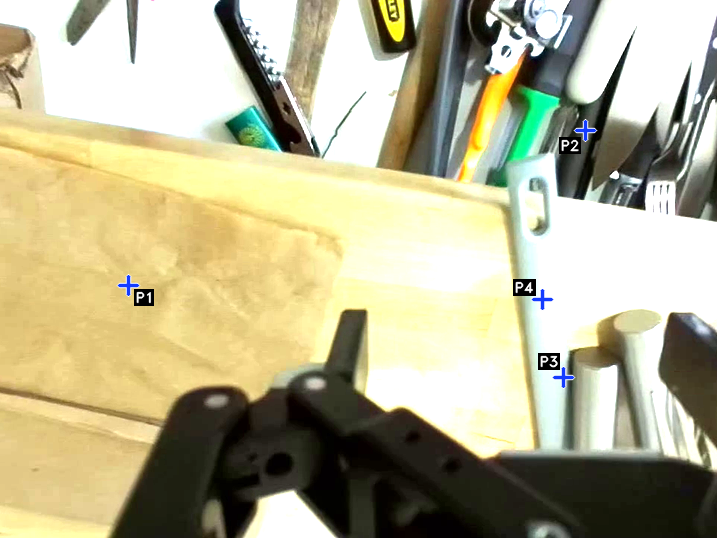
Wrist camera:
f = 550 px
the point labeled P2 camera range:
38 centimeters
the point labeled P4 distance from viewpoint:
24 centimeters
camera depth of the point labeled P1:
25 centimeters
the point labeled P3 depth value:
26 centimeters
